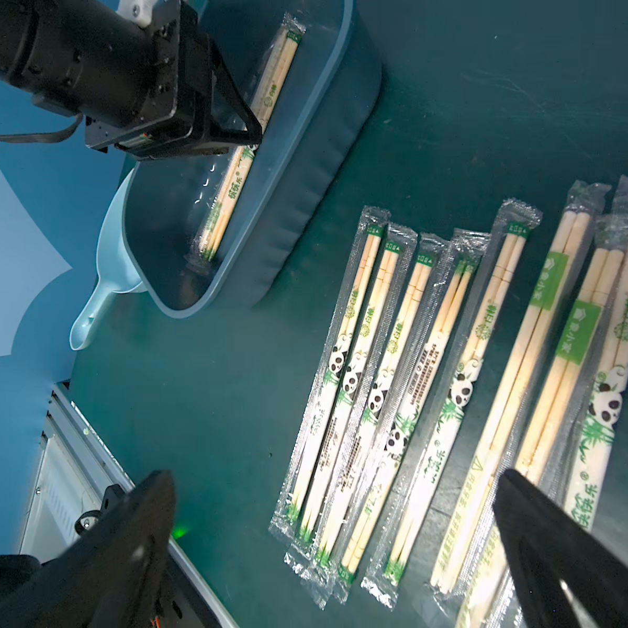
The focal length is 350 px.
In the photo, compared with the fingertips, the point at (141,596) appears lower.
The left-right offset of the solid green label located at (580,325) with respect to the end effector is 123 millimetres to the right.
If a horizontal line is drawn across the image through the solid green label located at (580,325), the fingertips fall below it.
